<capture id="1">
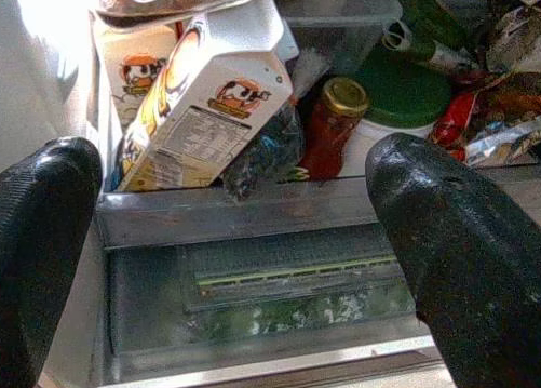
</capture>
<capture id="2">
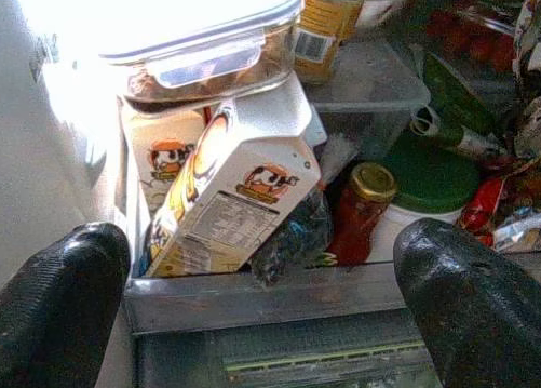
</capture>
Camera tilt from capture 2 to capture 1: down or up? down
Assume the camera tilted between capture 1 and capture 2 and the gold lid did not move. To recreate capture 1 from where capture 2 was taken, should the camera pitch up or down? down
